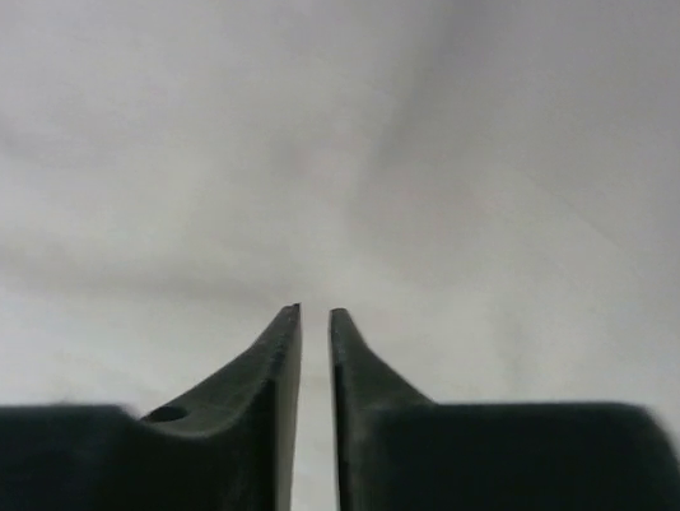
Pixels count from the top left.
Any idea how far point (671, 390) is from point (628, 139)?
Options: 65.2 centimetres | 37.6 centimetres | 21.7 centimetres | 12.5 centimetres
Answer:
12.5 centimetres
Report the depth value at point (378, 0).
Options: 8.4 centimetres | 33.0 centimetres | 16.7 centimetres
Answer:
16.7 centimetres
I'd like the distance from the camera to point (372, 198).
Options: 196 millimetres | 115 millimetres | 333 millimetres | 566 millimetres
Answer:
196 millimetres
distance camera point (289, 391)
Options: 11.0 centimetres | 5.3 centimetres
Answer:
11.0 centimetres
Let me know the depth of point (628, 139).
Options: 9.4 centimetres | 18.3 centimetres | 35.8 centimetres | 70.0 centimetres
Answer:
18.3 centimetres
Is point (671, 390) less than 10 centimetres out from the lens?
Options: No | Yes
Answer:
No
